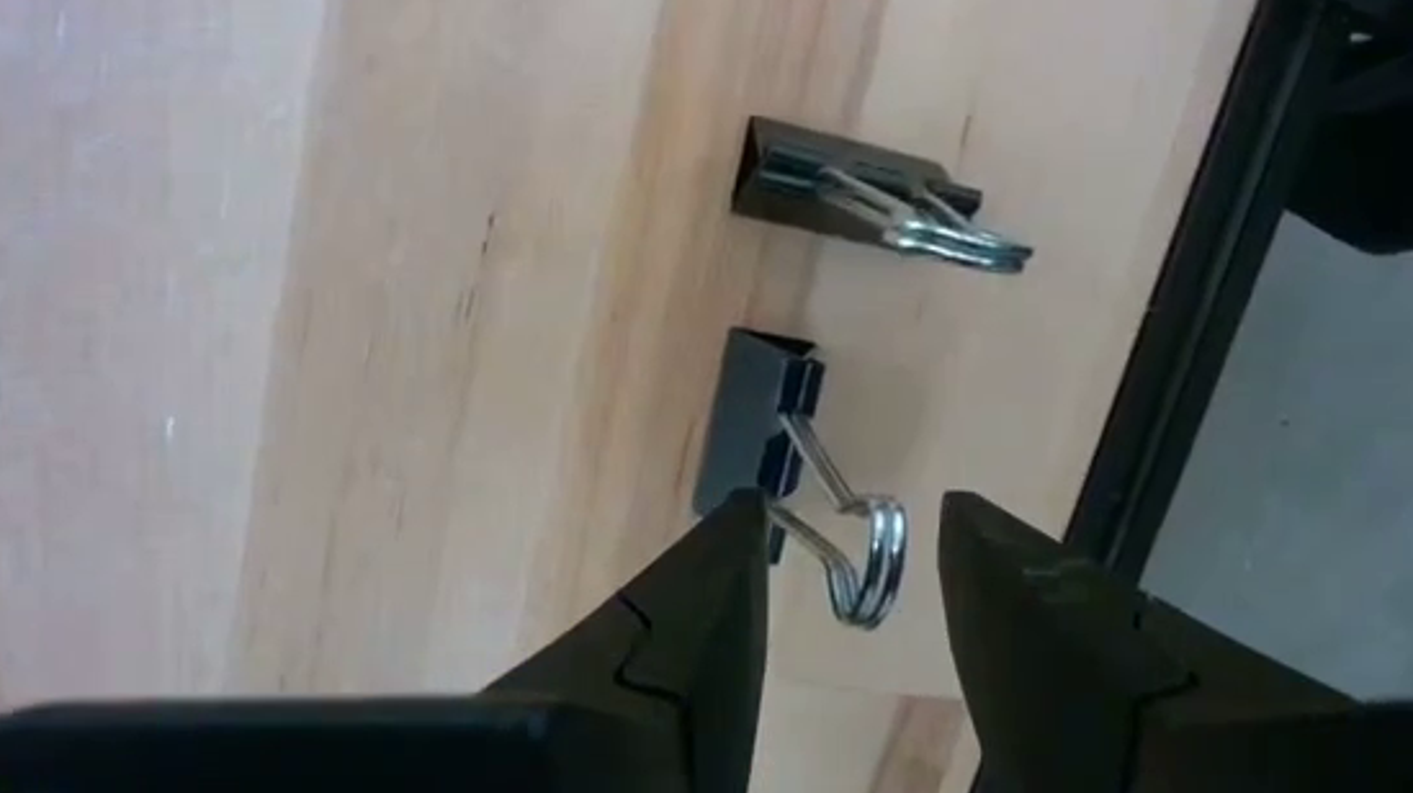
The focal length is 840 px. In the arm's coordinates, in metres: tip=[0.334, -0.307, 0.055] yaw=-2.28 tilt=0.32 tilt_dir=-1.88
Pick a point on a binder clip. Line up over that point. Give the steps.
Binder clip: at (760, 433)
Spot straight below the gripper: (859, 527)
Offset right in the picture ≈ -0.005 m
Offset up in the picture ≈ 0.005 m
Picture right, in the arm's axes = (cos(yaw), sin(yaw)) = (cos(-2.28), sin(-2.28)) = (-0.651, -0.759)
Picture up, in the arm's axes = (-sin(yaw), cos(yaw)) = (0.759, -0.651)
Move = offset right * picture right + offset up * picture up = -0.005 * (-0.651, -0.759) + 0.005 * (0.759, -0.651) = (0.007, 0.001) m
Goal = tip + move = (0.334, -0.307) + (0.007, 0.001) = (0.341, -0.306) m
Length of the move = sqrt(0.007^2 + 0.001^2) = 0.007 m
Lined up before moving (within 0.02 m)? 0.007 < 0.02, so yes
